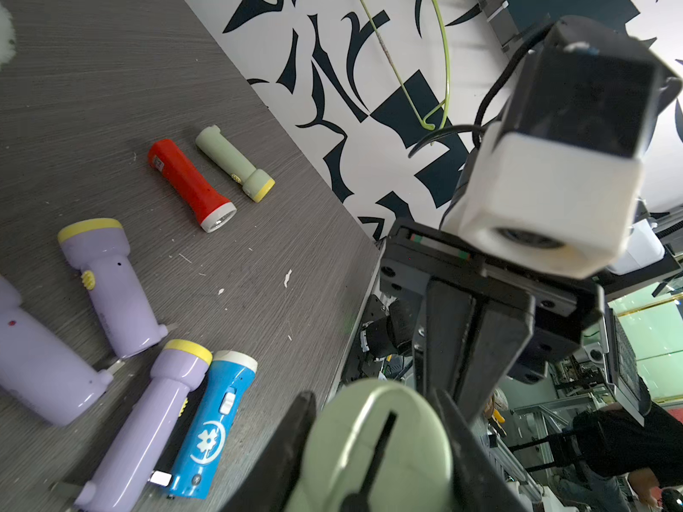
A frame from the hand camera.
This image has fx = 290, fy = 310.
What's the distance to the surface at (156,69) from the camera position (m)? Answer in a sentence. The distance between the lens and the surface at (156,69) is 0.468 m.
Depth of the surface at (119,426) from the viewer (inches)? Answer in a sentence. From the lens, the surface at (119,426) is about 10.7 in away.
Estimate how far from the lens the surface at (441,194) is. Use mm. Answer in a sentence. Relative to the camera, the surface at (441,194) sits at a depth of 685 mm.
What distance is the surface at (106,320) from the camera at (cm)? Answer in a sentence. The depth of the surface at (106,320) is 27.5 cm.
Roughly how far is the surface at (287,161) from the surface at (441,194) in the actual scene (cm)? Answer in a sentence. The real-world distance between the surface at (287,161) and the surface at (441,194) is approximately 36.9 cm.
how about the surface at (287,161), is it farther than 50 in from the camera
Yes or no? no
